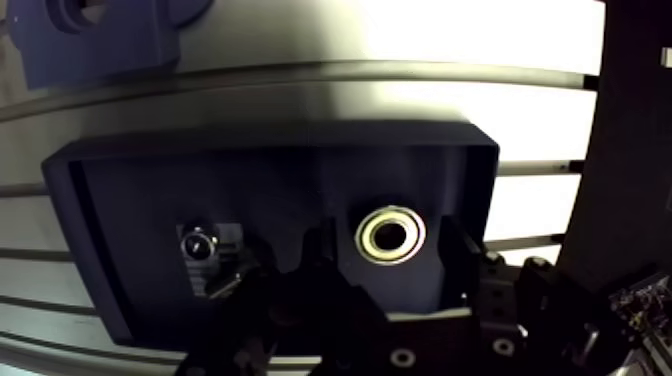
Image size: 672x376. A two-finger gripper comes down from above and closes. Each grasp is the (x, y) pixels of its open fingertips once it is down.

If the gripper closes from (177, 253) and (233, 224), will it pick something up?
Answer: Yes

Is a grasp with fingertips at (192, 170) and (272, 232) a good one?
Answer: No

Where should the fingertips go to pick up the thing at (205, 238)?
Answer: [[165, 217], [239, 252]]

